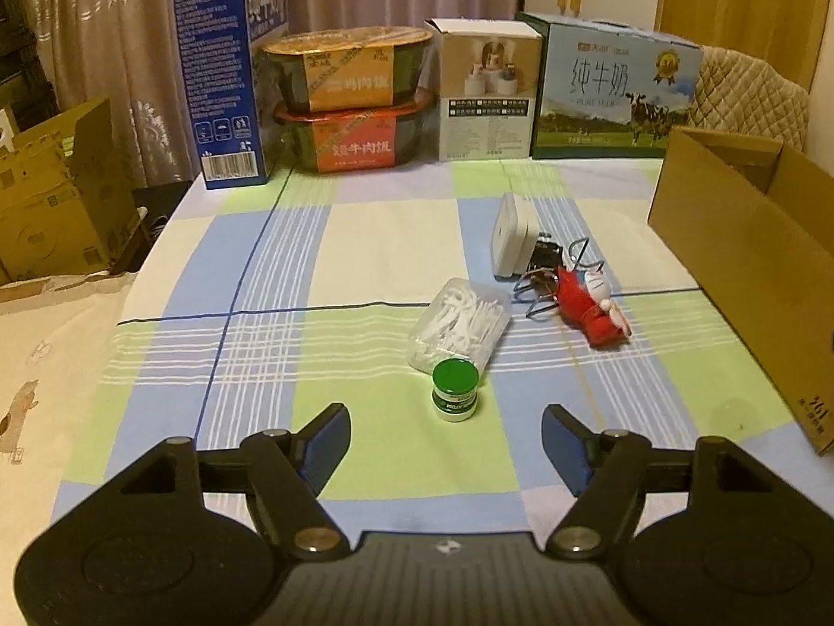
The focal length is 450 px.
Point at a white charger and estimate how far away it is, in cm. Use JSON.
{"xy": [516, 231], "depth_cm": 37.0}
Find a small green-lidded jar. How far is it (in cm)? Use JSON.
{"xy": [453, 376], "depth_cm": 28.9}
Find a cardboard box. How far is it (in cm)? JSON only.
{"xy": [225, 16], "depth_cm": 37.5}
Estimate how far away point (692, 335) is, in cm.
36.4
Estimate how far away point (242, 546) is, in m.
0.054
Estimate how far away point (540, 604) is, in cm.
4.7
